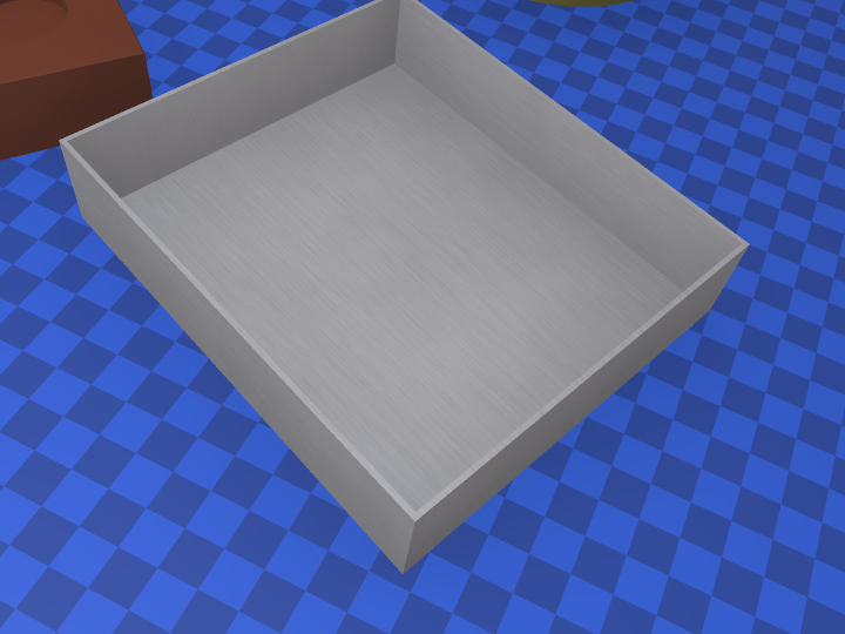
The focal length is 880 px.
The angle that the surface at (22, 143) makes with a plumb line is 0 deg.
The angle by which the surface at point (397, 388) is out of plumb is 90 deg.
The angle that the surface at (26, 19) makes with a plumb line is 90 deg.
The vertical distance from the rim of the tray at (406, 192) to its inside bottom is 30 millimeters.
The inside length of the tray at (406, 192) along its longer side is 147 millimeters.
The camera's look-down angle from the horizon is 53 deg.
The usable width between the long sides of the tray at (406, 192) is 128 millimeters.
